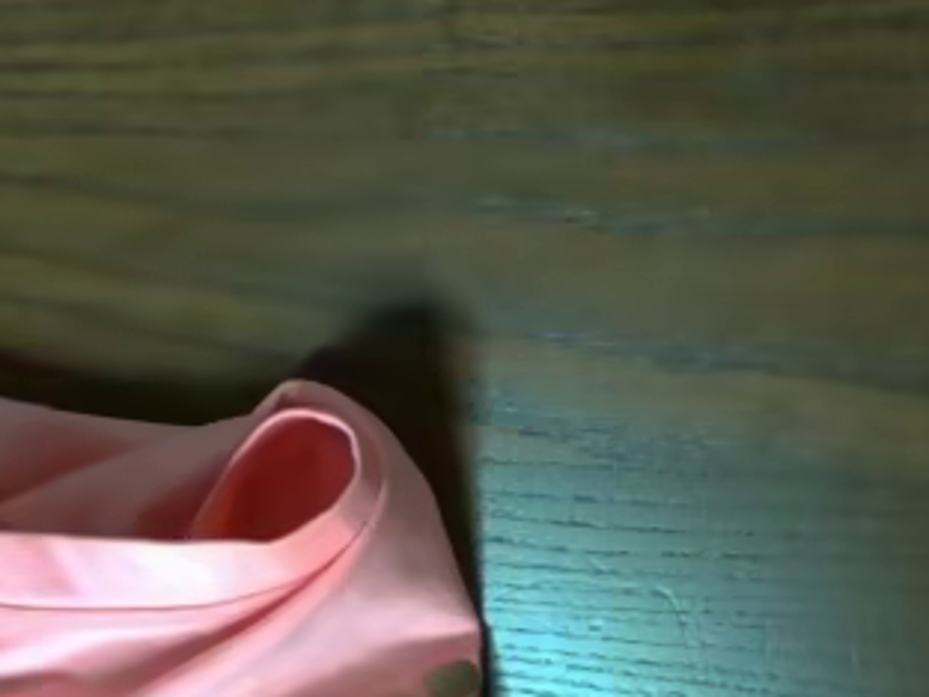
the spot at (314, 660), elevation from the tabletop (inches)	1.3
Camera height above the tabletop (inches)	8.0
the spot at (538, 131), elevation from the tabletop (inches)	0.0
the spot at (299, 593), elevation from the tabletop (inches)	1.7
